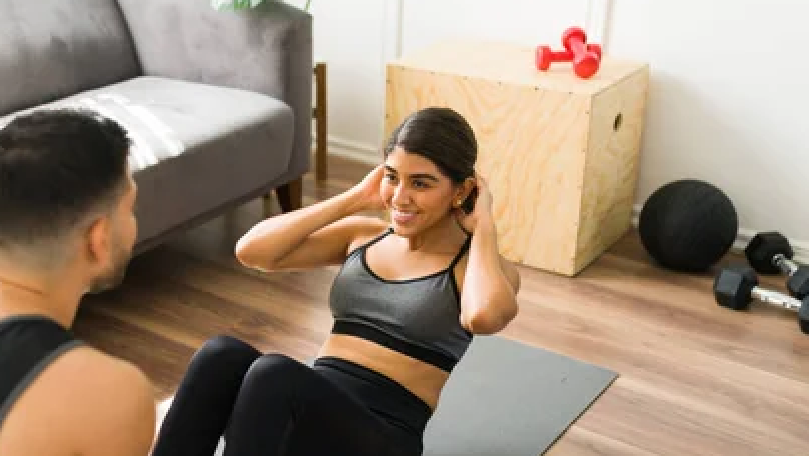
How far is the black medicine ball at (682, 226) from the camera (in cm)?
323.2
